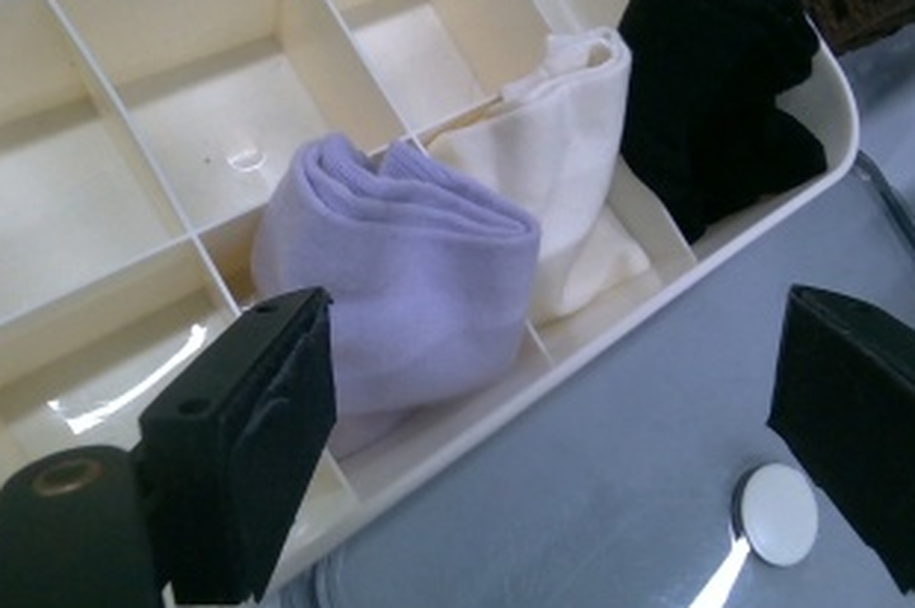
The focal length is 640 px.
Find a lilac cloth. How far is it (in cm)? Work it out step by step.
Location: (417, 246)
Opposite edges: (342, 138), (462, 395)
Size in the image = √((462 − 342)² + (395 − 138)²) = 284 px
Actual size ≈ 6.3 cm
Distance = focal length × actual size ÷ size in the image = 640 × 6.3 ÷ 284 = 14.2 cm
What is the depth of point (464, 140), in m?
0.166
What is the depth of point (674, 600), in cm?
21.5
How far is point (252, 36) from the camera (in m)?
0.198
